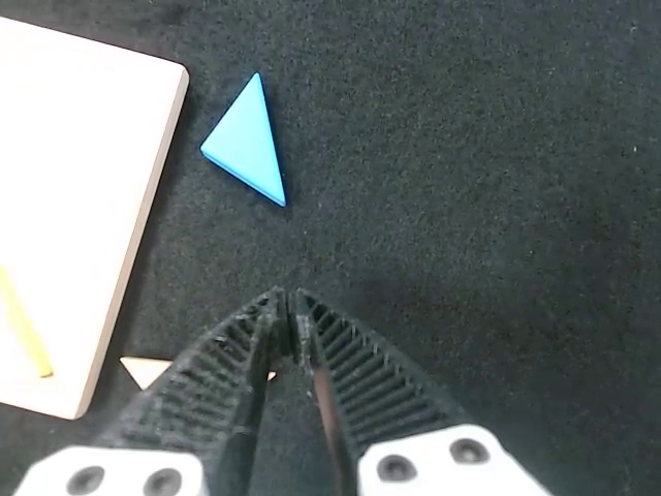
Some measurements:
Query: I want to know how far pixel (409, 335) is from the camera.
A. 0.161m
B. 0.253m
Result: A
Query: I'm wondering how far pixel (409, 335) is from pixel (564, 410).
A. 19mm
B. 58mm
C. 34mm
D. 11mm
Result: B
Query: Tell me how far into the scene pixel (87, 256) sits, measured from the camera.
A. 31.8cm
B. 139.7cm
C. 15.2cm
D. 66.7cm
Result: C
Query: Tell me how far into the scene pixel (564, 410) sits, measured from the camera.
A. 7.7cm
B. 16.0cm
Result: B
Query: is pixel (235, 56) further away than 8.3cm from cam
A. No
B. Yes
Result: B
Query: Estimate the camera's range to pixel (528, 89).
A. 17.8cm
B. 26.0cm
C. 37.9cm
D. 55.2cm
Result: A
